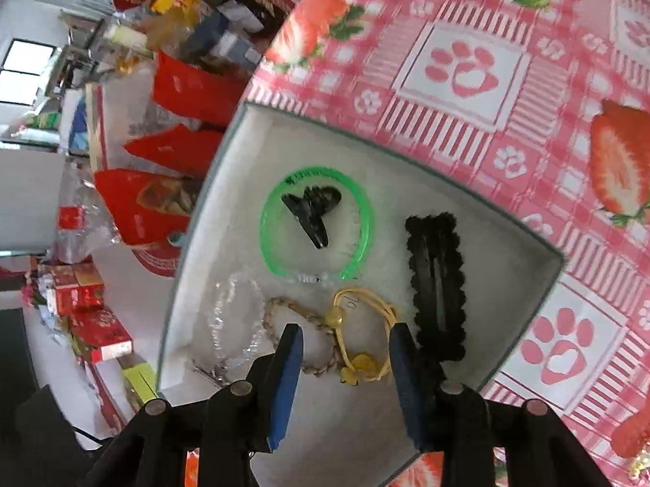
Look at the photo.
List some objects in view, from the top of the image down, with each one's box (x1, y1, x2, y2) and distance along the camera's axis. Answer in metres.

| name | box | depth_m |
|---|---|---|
| red plastic package | [153, 52, 248, 127] | 0.319 |
| red plastic package | [124, 124, 223, 179] | 0.324 |
| red plastic package | [94, 169, 201, 246] | 0.377 |
| black hair clip | [282, 186, 342, 249] | 0.167 |
| black hair clip | [405, 213, 466, 362] | 0.148 |
| yellow hair tie | [325, 288, 398, 385] | 0.168 |
| brown braided bracelet | [262, 297, 342, 377] | 0.182 |

